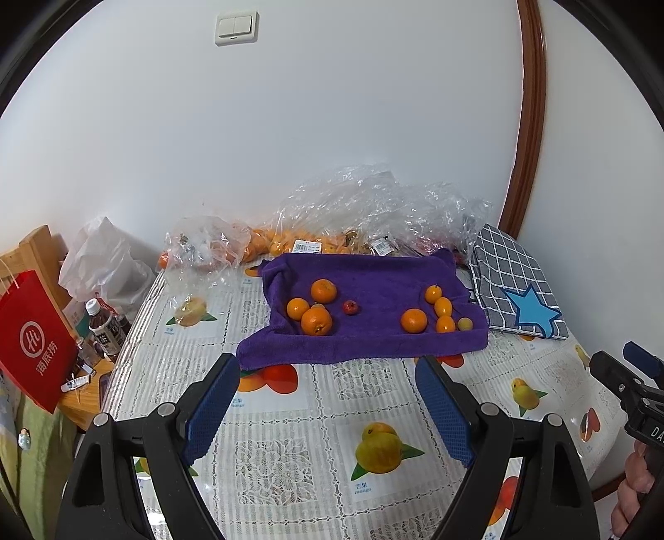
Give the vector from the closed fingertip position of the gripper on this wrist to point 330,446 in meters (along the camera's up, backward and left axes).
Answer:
(-0.136, -0.107, -0.003)

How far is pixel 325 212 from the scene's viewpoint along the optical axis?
545 mm

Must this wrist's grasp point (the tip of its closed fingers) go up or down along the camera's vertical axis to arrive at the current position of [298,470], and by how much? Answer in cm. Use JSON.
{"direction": "down", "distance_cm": 15.1}

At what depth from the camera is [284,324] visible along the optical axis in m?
0.337

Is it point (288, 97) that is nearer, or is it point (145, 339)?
point (145, 339)

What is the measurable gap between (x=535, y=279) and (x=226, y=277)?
69.1 centimetres

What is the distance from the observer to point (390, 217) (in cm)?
54.2

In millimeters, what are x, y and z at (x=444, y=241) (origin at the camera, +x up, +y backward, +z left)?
(104, -516, -257)

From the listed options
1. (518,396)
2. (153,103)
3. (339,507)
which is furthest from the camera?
(153,103)

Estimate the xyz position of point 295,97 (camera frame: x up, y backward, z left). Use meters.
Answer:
(0.403, -0.428, 0.070)

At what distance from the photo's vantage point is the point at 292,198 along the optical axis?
0.524m

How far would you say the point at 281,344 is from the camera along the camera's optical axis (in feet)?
1.029

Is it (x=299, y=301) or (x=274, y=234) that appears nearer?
(x=299, y=301)

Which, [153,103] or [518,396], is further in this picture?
[153,103]

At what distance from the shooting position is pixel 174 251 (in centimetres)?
39.7

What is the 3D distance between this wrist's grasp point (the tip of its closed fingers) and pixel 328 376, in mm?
201

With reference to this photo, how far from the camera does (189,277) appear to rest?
15.73 inches

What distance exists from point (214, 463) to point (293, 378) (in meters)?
0.148

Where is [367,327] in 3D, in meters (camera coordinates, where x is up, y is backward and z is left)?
(-0.060, -0.383, -0.060)

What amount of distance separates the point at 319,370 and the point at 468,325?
0.248 metres

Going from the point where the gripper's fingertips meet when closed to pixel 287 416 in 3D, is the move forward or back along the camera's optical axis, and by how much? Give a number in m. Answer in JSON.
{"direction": "forward", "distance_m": 0.134}

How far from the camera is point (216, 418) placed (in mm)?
80

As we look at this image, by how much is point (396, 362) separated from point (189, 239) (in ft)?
1.365

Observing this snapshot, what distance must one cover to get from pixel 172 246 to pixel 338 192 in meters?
0.362

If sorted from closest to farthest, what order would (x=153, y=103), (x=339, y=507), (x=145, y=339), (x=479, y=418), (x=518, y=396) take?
(x=479, y=418) < (x=339, y=507) < (x=518, y=396) < (x=145, y=339) < (x=153, y=103)

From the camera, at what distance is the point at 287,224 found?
0.532 meters

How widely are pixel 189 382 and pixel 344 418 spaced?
20.3 centimetres
